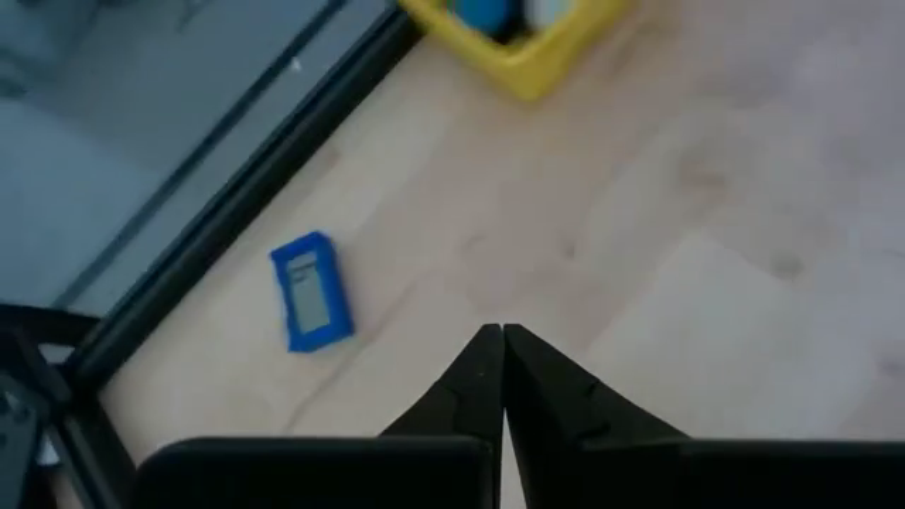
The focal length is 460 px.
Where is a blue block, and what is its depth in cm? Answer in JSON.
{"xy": [310, 289], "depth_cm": 25.3}
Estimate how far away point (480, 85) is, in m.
0.275
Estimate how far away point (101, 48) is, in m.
1.887
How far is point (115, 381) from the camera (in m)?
0.289
